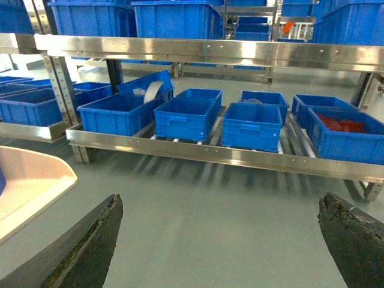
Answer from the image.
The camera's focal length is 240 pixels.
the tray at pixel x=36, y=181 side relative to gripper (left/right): left
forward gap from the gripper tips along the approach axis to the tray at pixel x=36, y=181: 17.4 cm
